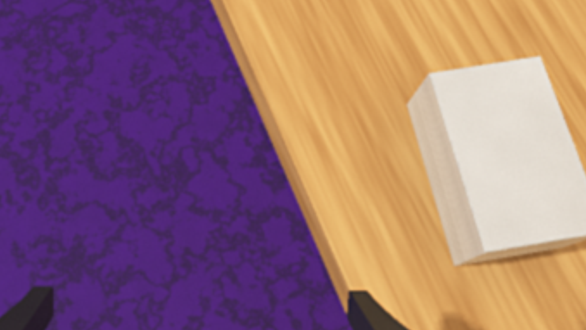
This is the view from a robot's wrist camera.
distant one of the block near <502, 161>, the point at <265, 30> = the point at <265, 30>
farther from lens, the point at <196, 268> or the point at <552, 218> = the point at <196, 268>
the point at <170, 232> distance from viewpoint = 1197 mm
sensor-to-point at <47, 256> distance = 1150 mm
measured depth of the point at <367, 216> = 279 mm
estimated depth of the point at <90, 30> = 1322 mm
the point at <47, 256> / the block near <502, 161> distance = 1080 mm
